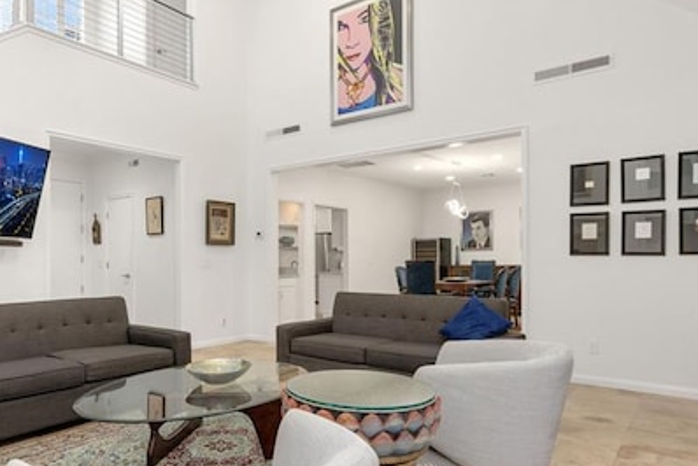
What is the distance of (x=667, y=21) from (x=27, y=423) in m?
5.55

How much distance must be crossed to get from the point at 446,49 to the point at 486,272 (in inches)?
190

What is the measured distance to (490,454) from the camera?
1.98 metres

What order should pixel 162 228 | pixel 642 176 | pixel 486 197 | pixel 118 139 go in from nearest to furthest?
pixel 642 176
pixel 118 139
pixel 162 228
pixel 486 197

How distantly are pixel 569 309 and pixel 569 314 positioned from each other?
5cm

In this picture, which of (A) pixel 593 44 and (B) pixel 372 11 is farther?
(B) pixel 372 11

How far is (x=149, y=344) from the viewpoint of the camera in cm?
391

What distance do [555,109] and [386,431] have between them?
4.25m

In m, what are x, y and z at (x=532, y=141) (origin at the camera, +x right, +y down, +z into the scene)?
(1.67, -0.84, 5.13)

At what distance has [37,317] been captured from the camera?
3536 millimetres

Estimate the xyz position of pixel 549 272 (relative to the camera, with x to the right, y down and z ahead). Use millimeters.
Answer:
(1816, 386, 4986)

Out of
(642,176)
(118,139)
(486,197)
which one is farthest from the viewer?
(486,197)

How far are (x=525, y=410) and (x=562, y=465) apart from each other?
1.07 metres

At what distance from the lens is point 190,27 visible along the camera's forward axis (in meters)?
6.55

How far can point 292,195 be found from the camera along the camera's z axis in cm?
811

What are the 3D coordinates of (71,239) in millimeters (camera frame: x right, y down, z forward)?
(-4144, 88, 7102)

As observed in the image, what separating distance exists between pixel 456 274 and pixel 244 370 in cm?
863

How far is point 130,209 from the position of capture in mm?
6942

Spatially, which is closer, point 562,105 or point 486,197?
point 562,105

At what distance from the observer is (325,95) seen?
6.51m

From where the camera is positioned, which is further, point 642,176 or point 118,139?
point 118,139

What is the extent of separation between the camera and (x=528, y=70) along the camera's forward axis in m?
5.20

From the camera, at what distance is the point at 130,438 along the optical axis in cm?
282
